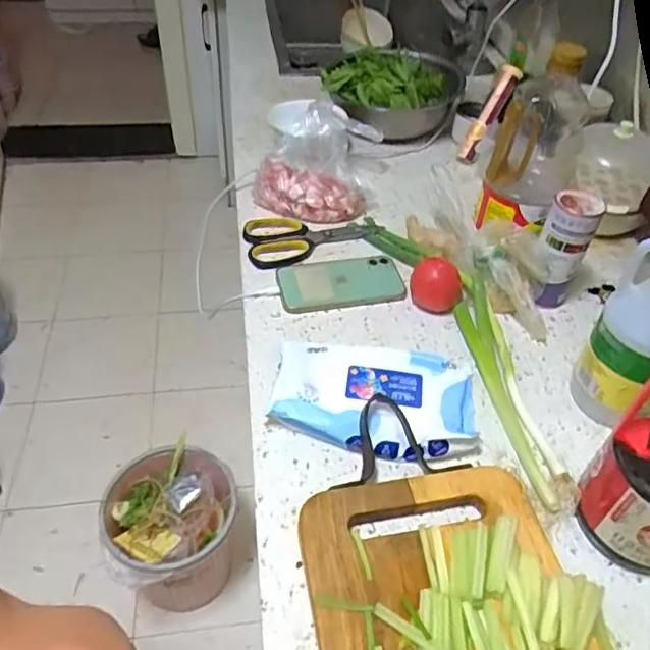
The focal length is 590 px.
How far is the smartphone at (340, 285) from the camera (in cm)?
72.4
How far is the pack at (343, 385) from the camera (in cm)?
58.7
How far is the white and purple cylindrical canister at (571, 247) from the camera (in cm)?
69.0
